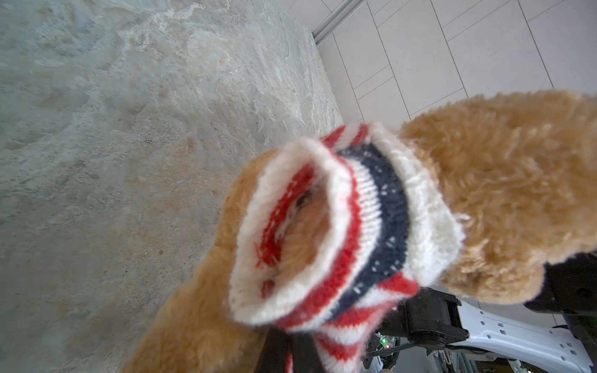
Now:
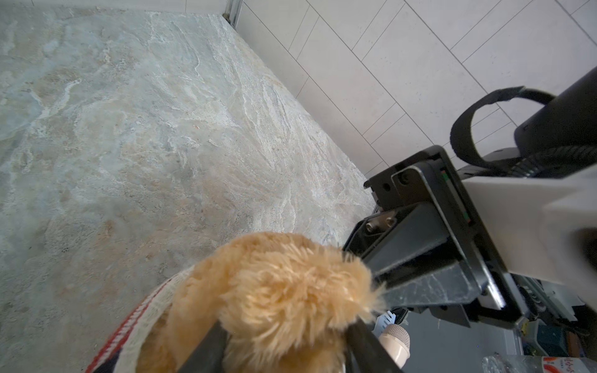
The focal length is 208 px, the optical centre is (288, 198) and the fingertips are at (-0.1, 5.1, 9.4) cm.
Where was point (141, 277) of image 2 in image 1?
[203, 208]
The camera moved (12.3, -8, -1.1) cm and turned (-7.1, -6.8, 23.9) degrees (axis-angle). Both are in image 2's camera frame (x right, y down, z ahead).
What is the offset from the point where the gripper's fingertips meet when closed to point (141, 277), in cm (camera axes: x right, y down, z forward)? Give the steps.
Match in image 1: (203, 208)
Lens distortion: small
With the camera's turn undone = (203, 208) rotated by (7.1, 6.8, -23.9) degrees = (236, 210)
Parallax in x = 236 - 141 = 95 px
Pixels from centre = 236 - 288 = -52 px
Depth = (focal length · move right - pixels from centre · move ahead) / parallax = (208 · 12.3 - (-52) · (-1.1)) / 95 = (2558.4 - 57.2) / 95 = 2501.2 / 95 = 26.3 cm
Right of the camera ≈ -18.4 cm
Down from the camera ≈ 9.2 cm
From the fingertips = (right, down, depth) - fingertips = (-18.4, 9.2, 26.3) - (-0.1, 5.1, 9.4) = (-18.3, 4.1, 16.9) cm
Would closing now pinch that exact spot? no
